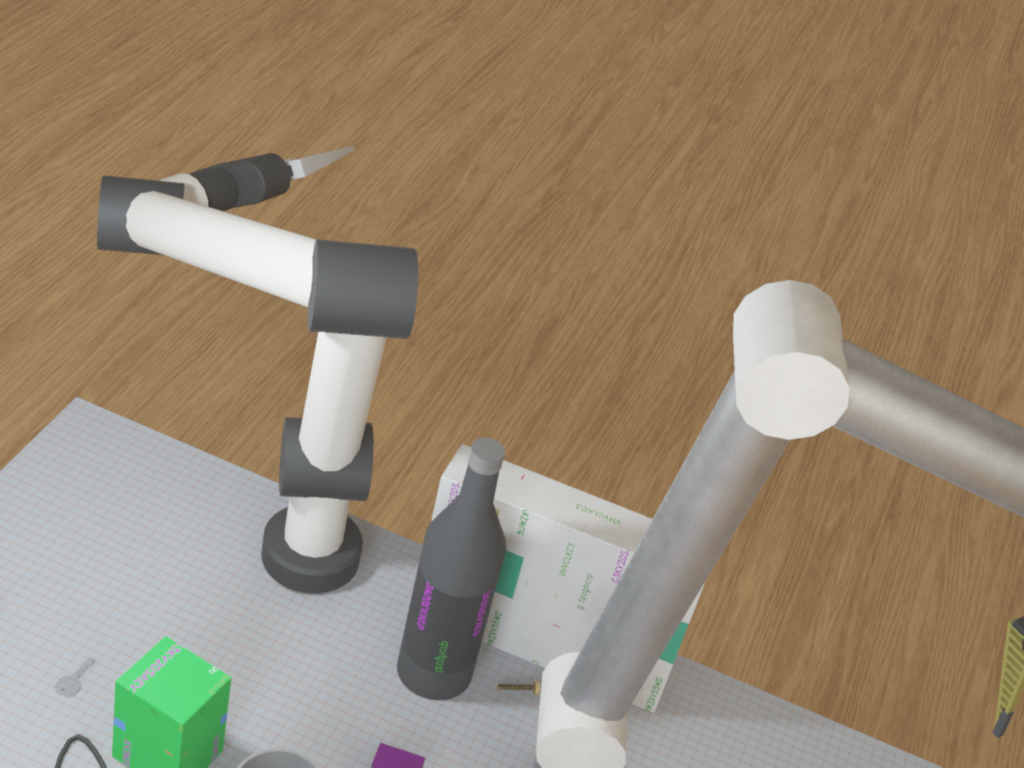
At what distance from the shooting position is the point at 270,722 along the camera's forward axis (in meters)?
1.510

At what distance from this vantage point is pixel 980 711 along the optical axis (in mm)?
2604

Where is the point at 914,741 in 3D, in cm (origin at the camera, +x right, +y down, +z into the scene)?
(63.3, 56.3, 252.9)

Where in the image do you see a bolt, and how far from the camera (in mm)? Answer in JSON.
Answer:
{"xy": [521, 687], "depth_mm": 1587}

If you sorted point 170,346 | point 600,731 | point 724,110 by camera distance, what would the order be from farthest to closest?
point 724,110
point 170,346
point 600,731

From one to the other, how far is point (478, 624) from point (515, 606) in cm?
8.4

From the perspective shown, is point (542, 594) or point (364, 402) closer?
point (364, 402)

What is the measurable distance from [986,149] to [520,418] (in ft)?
5.807

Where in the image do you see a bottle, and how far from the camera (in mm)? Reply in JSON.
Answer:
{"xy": [455, 583], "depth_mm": 1461}

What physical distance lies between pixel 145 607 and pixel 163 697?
0.736 feet

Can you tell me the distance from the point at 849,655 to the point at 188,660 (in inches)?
59.25

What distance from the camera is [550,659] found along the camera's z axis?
1.613m

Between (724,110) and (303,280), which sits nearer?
(303,280)

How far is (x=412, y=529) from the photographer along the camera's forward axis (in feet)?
8.778

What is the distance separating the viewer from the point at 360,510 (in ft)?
8.813

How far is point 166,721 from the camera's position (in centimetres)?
137.1

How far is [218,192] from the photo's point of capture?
1757mm

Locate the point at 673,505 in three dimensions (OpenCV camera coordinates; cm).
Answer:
(12.0, 9.0, 119.0)

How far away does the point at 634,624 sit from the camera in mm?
1253
